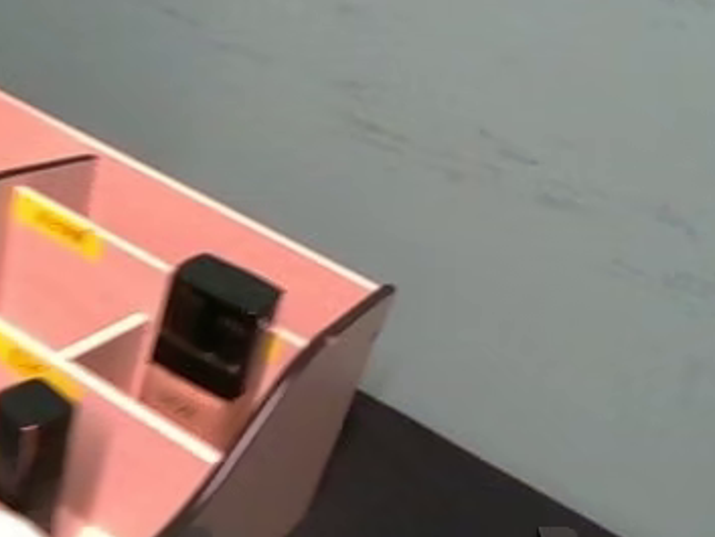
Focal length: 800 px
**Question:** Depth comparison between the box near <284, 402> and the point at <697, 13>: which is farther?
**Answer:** The point at <697, 13>

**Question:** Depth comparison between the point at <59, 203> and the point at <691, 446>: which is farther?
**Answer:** The point at <691, 446>

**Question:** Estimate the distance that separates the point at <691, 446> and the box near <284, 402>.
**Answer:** 29.4 centimeters

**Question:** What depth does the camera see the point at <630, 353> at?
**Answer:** 46.4 centimeters

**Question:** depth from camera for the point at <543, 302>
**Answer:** 47.8 centimeters

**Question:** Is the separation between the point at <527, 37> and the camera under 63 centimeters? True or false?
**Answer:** True

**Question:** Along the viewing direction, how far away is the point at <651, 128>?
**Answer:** 42.8 centimeters

